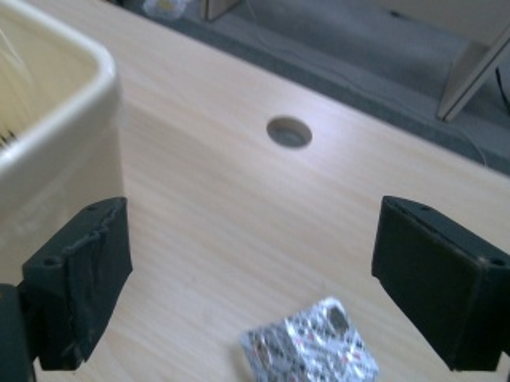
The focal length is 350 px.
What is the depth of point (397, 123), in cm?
140.5
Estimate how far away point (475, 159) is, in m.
1.331
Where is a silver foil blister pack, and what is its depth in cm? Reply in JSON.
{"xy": [309, 347], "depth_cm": 23.3}
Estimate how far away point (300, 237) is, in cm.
29.6
